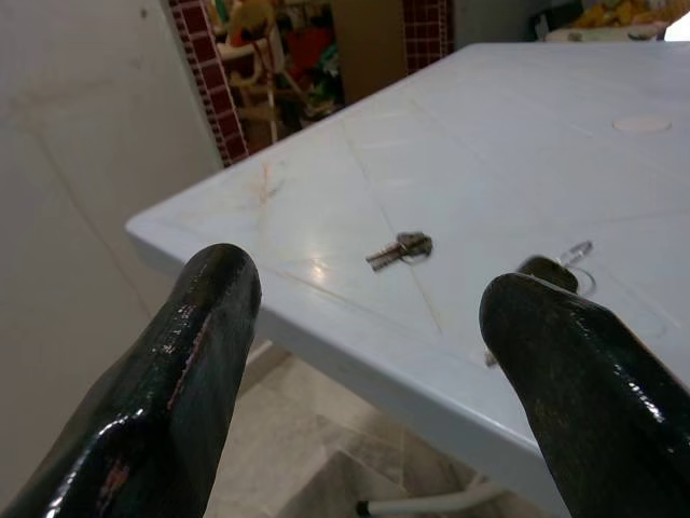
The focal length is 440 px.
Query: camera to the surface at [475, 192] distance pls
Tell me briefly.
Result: Looks like 0.391 meters.
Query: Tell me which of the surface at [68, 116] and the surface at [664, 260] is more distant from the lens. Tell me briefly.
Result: The surface at [68, 116].
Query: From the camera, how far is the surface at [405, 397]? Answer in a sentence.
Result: The depth is 0.243 meters.
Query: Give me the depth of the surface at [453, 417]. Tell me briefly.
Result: Close to 0.222 meters.
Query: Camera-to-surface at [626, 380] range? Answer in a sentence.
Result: I'd estimate 0.063 meters.
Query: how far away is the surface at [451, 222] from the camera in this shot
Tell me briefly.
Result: 0.355 meters.
